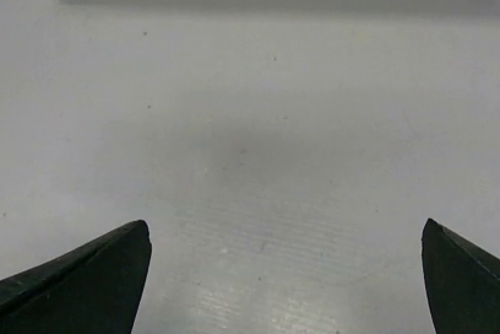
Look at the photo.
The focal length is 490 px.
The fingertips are 15.1 cm off the tabletop.
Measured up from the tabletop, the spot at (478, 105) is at 0.0 cm.
